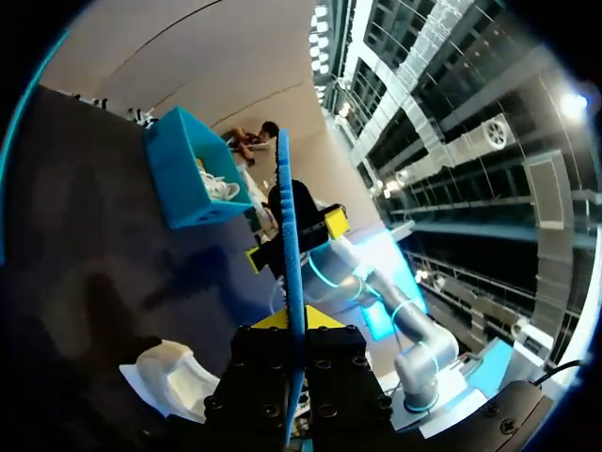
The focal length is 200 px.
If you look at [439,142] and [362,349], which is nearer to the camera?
[362,349]

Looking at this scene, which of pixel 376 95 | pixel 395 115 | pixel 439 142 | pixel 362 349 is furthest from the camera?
pixel 376 95

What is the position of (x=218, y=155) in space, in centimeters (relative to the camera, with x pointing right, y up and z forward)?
(-33.5, 31.1, 73.9)

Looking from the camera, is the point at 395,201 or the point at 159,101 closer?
the point at 159,101

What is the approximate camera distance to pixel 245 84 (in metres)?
1.633

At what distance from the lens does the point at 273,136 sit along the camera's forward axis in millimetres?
2255

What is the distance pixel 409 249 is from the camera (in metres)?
6.650

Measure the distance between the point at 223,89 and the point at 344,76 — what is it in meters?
5.395

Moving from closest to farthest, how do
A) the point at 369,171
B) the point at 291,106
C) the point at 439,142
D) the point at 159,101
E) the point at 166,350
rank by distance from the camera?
the point at 166,350, the point at 159,101, the point at 291,106, the point at 439,142, the point at 369,171

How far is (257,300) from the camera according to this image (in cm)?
73.1

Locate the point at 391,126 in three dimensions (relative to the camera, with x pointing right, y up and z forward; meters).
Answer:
(2.768, 3.112, 4.907)

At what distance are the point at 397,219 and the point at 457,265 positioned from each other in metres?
2.816

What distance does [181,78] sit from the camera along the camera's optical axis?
3.763ft

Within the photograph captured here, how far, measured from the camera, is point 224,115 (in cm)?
197.2

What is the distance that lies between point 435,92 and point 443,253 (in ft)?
16.123

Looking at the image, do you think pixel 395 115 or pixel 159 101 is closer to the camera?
pixel 159 101

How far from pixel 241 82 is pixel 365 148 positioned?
5.499 metres

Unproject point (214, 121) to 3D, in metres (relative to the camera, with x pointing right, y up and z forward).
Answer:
(-1.027, 1.324, 2.008)

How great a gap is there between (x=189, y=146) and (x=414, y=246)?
25.136ft

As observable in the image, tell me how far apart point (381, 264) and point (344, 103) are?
6270 millimetres

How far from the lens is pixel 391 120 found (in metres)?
4.285

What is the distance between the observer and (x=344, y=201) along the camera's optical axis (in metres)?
2.417

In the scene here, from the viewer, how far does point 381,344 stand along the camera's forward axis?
81.55 inches
